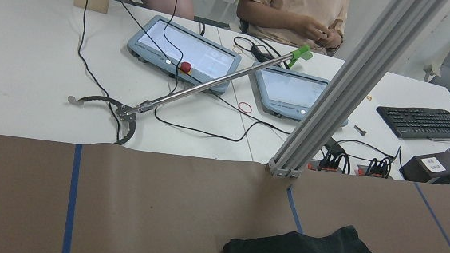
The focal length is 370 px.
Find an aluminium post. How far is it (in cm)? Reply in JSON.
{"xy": [359, 88], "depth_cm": 59.8}
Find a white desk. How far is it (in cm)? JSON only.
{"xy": [24, 40], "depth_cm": 89.5}
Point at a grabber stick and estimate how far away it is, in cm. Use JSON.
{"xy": [201, 88], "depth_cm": 96.1}
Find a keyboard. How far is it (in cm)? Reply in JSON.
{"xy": [424, 120], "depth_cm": 140.6}
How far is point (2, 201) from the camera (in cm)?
51.5
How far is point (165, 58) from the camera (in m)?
1.011
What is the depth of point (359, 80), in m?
0.586
